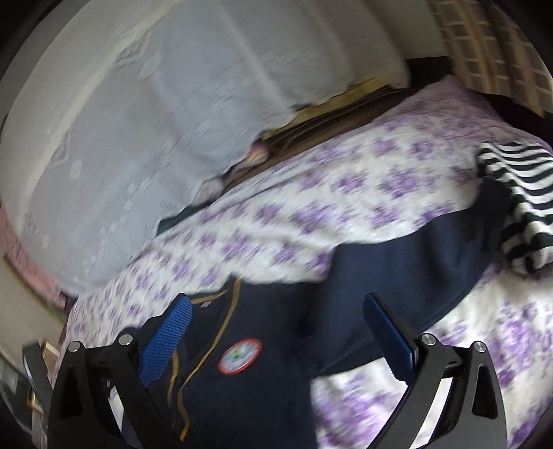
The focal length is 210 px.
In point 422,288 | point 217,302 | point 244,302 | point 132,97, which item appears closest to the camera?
point 422,288

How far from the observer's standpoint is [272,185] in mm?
417

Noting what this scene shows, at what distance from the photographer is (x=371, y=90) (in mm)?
479

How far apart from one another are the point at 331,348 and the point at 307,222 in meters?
0.207

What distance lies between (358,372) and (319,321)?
0.199 ft

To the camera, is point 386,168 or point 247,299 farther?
point 386,168

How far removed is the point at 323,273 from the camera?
0.832 feet

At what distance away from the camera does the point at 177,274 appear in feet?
1.458

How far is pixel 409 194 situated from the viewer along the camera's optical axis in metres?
0.267

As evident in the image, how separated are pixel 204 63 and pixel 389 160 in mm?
509

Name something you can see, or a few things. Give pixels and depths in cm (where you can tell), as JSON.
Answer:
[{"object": "black-and-white striped garment", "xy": [518, 204]}, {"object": "badge", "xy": [241, 355], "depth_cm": 20.6}, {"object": "cardigan", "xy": [277, 380], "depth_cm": 16.3}]

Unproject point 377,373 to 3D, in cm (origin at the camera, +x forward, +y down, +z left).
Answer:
(13.5, 11.6, -8.3)

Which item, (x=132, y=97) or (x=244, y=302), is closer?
(x=244, y=302)

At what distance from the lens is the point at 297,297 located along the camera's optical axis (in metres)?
0.242

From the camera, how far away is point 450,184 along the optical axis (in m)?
0.231

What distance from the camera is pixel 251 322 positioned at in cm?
24.4

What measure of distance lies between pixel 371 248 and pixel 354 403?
154 millimetres

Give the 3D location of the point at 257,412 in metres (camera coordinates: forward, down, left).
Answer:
(0.144, 0.164, 0.019)
